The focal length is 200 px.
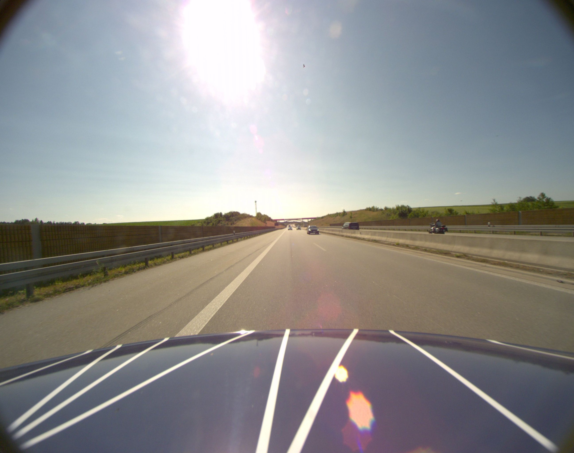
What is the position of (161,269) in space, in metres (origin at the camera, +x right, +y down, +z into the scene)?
(-5.40, 1.73, 8.63)

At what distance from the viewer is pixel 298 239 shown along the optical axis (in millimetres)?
23982

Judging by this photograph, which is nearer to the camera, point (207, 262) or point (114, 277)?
point (114, 277)

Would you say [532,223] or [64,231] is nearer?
[64,231]

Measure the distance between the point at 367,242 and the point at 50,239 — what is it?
18424 mm

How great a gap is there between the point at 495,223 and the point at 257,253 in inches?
1050

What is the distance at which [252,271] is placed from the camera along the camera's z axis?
7596 mm

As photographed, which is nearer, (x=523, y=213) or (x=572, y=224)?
(x=572, y=224)

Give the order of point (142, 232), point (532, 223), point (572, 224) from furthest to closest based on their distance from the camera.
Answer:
point (532, 223), point (572, 224), point (142, 232)

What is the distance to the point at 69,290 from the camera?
608cm

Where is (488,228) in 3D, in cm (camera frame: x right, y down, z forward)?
(2122, -5, 2139)

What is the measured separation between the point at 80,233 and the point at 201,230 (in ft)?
33.7

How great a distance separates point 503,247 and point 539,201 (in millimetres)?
25373

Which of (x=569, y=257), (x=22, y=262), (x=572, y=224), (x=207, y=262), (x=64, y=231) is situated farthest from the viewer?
(x=572, y=224)

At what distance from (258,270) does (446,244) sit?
9106mm

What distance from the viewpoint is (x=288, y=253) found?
12.0 m

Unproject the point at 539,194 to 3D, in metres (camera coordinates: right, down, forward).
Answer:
(27.78, -3.79, 22.24)

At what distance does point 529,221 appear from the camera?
19116 millimetres

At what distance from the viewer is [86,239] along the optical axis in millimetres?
7850

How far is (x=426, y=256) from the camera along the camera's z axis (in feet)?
31.6

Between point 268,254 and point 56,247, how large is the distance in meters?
8.65

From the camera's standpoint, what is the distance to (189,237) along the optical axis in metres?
15.9

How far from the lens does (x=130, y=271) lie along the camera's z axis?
8.07 meters
